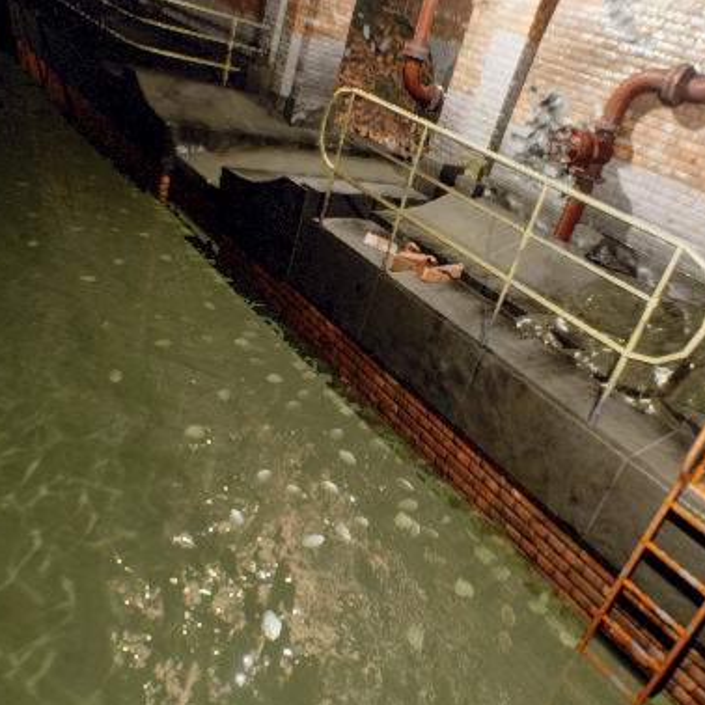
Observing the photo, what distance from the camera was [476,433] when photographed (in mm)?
4519

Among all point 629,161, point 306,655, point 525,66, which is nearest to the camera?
point 629,161

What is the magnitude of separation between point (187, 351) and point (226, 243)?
2.24 m

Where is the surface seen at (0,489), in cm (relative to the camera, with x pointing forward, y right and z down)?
(880, -460, 175)

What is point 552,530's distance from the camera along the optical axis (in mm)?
4174

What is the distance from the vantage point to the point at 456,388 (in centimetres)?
462

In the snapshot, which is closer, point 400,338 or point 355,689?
point 400,338

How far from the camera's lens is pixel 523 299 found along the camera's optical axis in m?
5.19

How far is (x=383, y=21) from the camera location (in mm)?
13394

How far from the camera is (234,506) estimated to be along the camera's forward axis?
791cm

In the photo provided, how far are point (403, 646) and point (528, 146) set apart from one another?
521 cm

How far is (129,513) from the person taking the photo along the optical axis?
8.51 m

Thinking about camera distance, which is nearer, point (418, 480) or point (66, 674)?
point (418, 480)

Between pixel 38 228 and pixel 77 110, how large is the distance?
12.0ft

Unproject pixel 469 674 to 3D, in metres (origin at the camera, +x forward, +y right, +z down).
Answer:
(5.02, 0.97, 2.57)

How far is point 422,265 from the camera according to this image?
5.48 meters

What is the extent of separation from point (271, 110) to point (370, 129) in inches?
119

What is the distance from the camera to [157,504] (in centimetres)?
855

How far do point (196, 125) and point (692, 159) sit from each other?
20.8 ft

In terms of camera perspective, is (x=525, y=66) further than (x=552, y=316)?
Yes

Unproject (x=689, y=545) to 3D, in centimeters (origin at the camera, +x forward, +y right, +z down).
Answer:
(336, 195, 111)

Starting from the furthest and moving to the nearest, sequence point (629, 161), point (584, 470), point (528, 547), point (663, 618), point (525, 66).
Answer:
point (525, 66), point (629, 161), point (528, 547), point (584, 470), point (663, 618)

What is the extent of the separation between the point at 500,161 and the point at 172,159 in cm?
565
